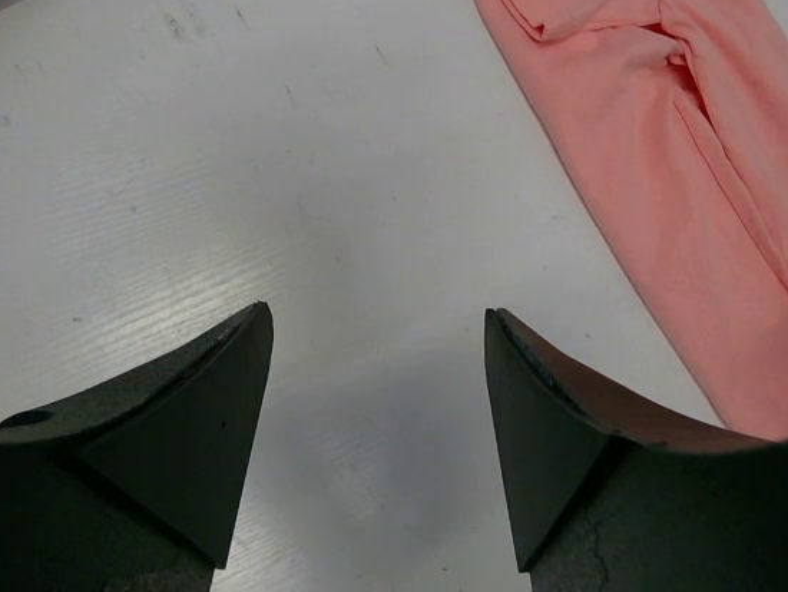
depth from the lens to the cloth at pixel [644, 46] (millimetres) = 375
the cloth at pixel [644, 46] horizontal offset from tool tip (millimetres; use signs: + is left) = -168
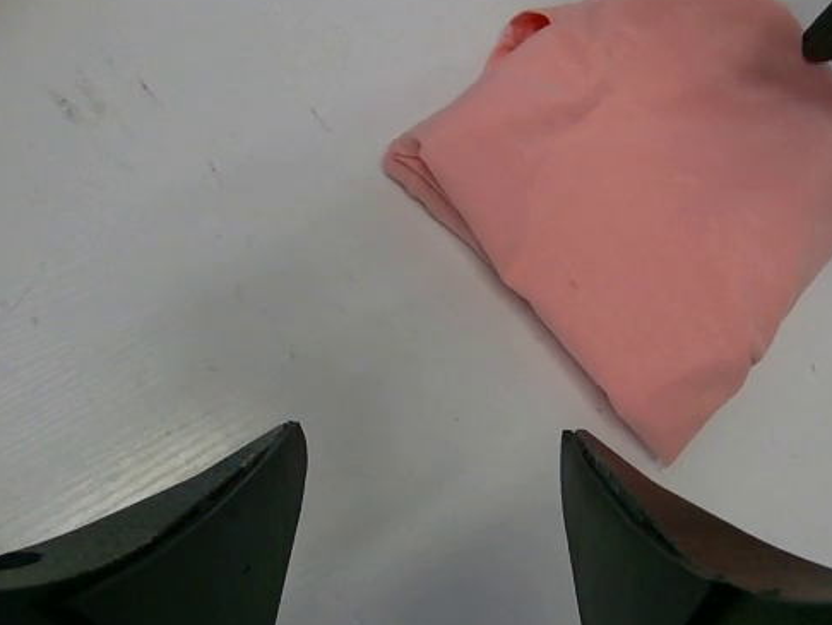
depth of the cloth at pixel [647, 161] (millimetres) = 376
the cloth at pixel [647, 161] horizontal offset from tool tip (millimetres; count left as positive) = -110
